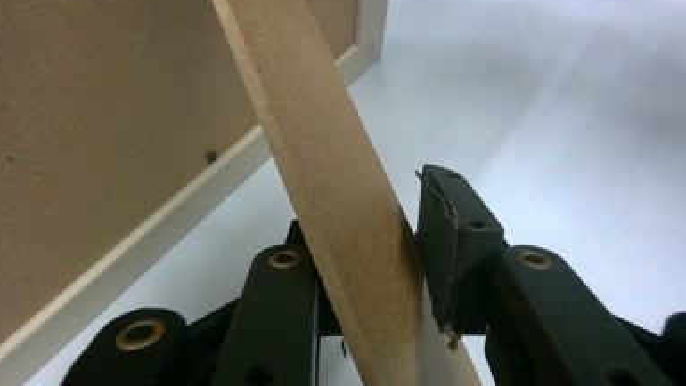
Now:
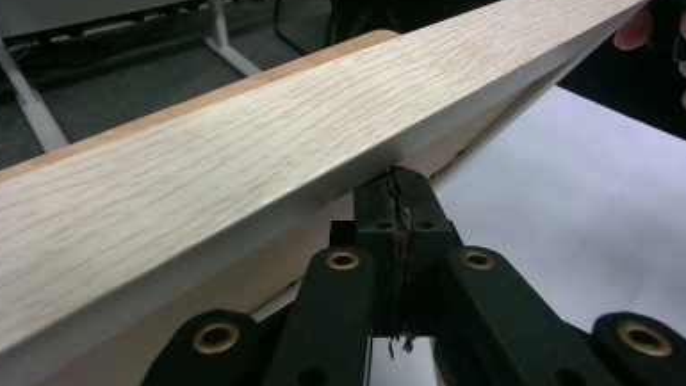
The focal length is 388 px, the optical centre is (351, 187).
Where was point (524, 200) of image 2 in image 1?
[512, 26]
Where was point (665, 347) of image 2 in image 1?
on the gripper
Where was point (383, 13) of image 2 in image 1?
out of view
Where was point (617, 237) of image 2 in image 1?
[629, 54]
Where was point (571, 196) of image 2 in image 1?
[569, 14]
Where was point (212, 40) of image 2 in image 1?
out of view
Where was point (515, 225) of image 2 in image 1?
[504, 57]
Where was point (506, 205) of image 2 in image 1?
[491, 36]
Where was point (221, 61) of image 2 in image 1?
out of view
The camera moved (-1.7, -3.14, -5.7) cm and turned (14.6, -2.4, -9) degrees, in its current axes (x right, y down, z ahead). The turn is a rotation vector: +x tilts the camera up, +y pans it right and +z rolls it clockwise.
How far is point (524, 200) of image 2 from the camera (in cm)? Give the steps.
In image 1: (512, 26)
Lens distortion: small
Corrected for the turn = (512, 26) rotated by (-14.6, 2.4, 9) degrees = (536, 157)
Disparity in y = 157 - 200 = -43 px
Pixels from centre = 157 - 187 = -30 px
Depth = (focal length × move down - pixels from centre × move ahead) / disparity = (388 × (-3.14) - (-30) × (-5.7)) / (-43) = (-1218.32 - 171) / (-43) = -1389.32 / (-43) = 32.3 cm
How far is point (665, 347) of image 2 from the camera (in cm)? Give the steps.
In image 1: it moves with the camera, so can't triangulate
Depth by eye ≈ 5.3 cm
